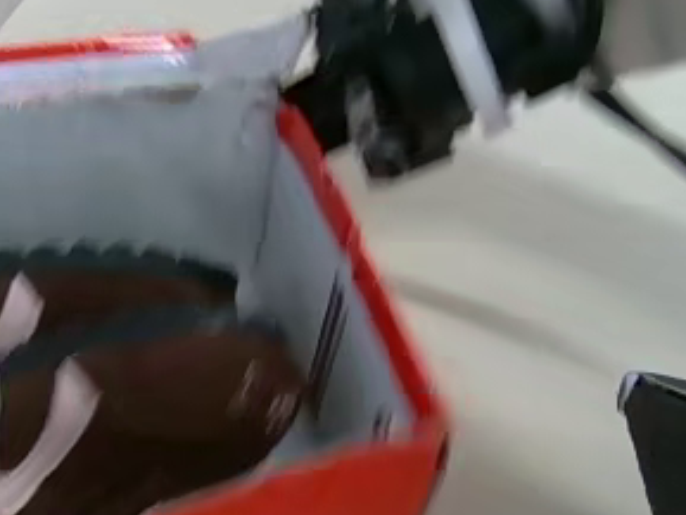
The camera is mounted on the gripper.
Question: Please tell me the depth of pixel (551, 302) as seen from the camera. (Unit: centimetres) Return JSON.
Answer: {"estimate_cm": 39.8}

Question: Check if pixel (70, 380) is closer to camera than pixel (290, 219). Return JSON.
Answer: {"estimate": true}

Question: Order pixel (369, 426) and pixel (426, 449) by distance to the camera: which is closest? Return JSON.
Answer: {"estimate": "pixel (426, 449)"}

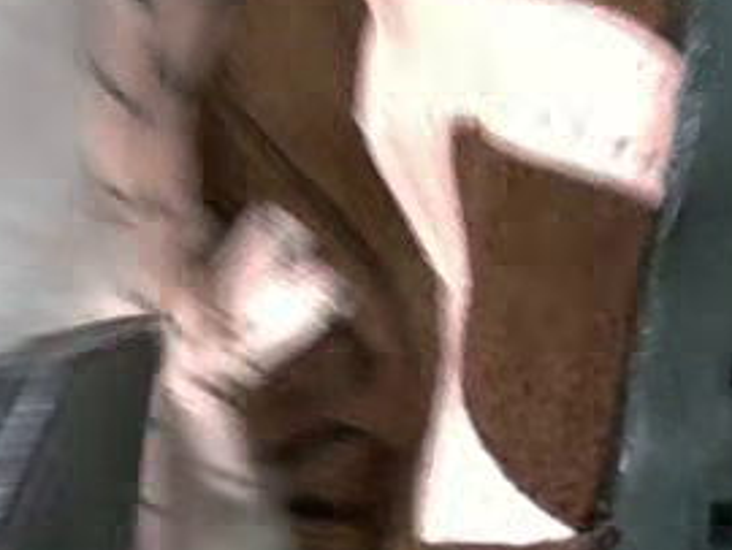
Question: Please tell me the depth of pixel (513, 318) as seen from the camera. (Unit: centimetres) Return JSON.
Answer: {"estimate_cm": 9.7}

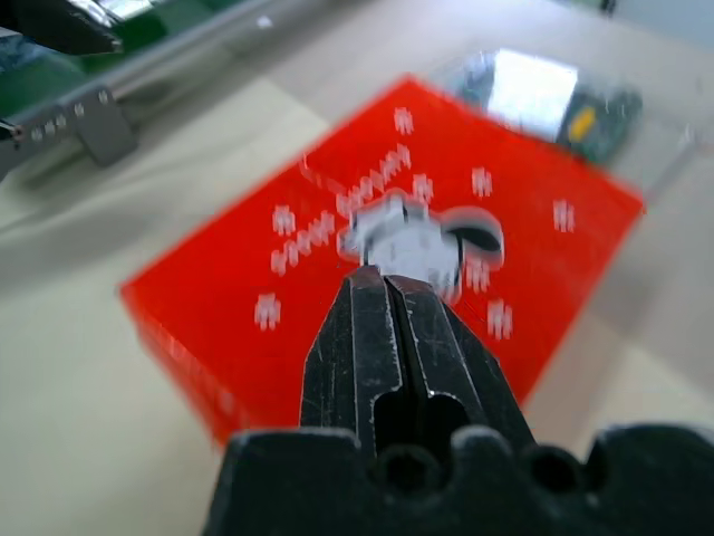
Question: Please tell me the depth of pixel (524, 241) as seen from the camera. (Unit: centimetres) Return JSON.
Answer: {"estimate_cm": 21.1}

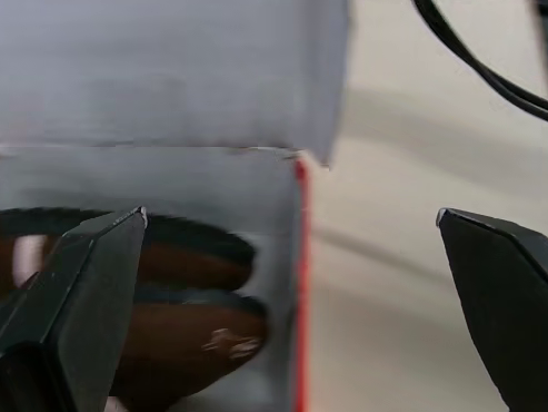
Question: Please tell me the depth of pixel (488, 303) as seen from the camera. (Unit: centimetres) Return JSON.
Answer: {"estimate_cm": 8.4}

